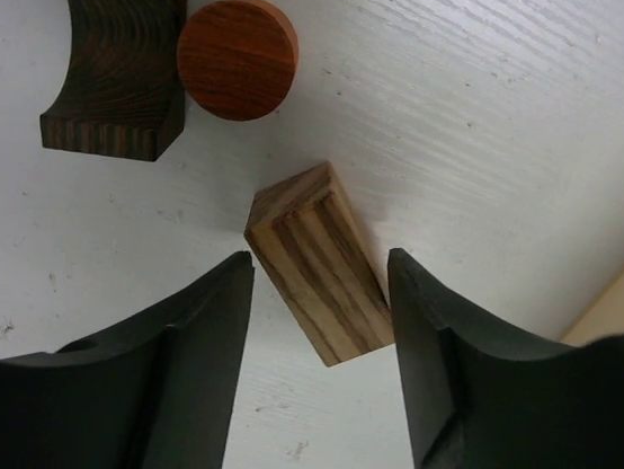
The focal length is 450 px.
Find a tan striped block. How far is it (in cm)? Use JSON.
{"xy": [311, 277], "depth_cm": 13.5}
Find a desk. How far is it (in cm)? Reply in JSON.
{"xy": [514, 74], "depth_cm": 14.0}
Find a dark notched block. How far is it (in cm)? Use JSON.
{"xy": [114, 52], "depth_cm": 11.9}
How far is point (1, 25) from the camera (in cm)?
12.6
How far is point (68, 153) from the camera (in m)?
0.14
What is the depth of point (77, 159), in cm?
14.5
